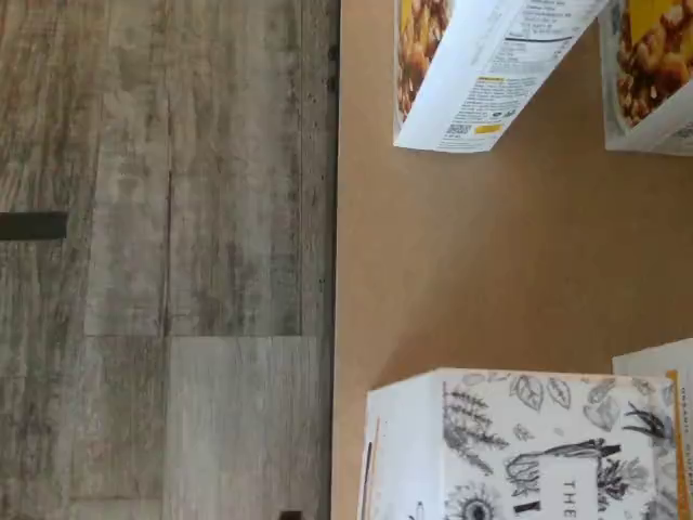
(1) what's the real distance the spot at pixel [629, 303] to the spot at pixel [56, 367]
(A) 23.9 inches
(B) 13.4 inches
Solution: (B) 13.4 inches
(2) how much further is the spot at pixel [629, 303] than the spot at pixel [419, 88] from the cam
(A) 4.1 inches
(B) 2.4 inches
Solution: (B) 2.4 inches
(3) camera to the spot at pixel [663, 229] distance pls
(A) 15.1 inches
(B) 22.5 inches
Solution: (A) 15.1 inches
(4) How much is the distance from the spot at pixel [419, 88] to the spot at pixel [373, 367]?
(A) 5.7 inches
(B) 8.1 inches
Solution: (A) 5.7 inches
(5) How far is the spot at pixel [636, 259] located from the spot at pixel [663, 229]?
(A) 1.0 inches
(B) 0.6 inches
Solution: (A) 1.0 inches
